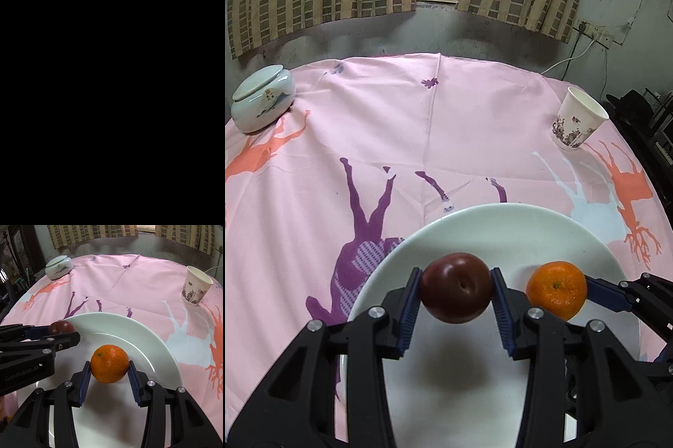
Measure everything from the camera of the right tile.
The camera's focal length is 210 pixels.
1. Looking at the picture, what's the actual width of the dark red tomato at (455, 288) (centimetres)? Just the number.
3.8
